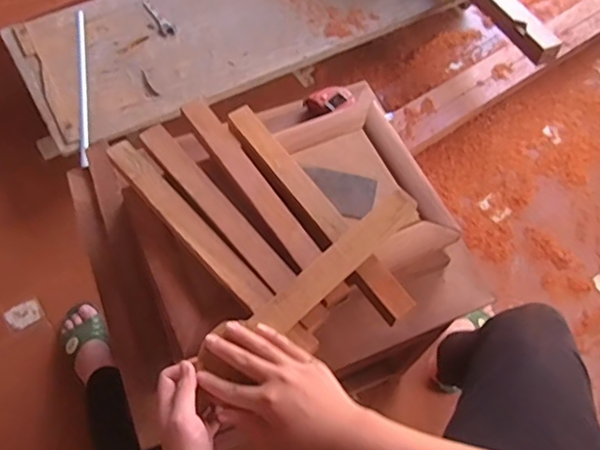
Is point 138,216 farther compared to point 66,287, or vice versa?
point 66,287

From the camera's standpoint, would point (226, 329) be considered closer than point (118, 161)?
Yes

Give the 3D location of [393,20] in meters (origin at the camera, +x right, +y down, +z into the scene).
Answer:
(0.244, -0.533, 1.462)

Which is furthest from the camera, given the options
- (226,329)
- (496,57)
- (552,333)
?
(496,57)

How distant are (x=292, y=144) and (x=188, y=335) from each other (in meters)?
0.302

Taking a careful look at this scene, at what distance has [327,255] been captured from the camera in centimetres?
62.2

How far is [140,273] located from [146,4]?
3.314 feet

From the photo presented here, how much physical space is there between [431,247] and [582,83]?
1.148m

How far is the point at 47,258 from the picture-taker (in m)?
1.247

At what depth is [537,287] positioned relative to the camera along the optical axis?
128.3 cm

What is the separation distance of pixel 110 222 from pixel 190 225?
5.09 inches

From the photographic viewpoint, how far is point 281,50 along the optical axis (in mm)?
1411

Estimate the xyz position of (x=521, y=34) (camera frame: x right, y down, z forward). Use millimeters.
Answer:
(530, -457, 1345)

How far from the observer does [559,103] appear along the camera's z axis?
5.059ft

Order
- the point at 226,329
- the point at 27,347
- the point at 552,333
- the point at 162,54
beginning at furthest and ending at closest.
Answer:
1. the point at 162,54
2. the point at 27,347
3. the point at 552,333
4. the point at 226,329

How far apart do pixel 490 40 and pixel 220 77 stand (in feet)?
2.703

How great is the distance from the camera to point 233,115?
2.410 ft

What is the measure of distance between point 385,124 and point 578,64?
1.123 metres

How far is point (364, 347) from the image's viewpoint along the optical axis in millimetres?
710

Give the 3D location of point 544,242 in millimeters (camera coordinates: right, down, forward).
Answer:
(588, 41, 1349)

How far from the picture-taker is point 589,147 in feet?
4.851

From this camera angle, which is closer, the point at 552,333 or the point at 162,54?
the point at 552,333

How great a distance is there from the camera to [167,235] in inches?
26.68
